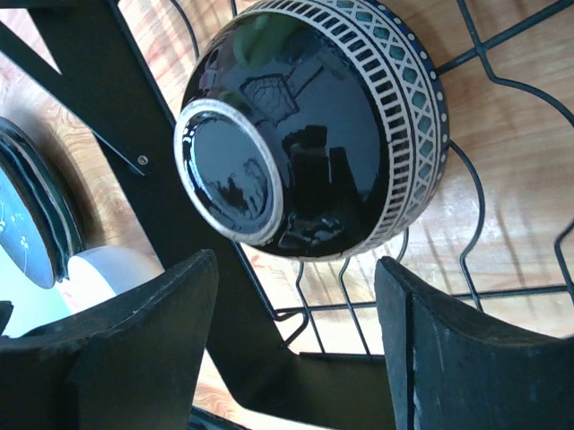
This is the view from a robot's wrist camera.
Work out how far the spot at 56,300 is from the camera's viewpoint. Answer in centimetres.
75.5 cm

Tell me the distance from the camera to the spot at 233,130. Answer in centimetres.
13.0 cm

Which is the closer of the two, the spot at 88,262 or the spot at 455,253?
the spot at 455,253

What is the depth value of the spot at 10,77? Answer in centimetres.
45.4 cm

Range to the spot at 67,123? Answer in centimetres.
40.6 cm

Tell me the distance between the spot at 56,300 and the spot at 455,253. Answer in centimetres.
78.6 cm

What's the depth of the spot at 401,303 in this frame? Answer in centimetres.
10.0 cm

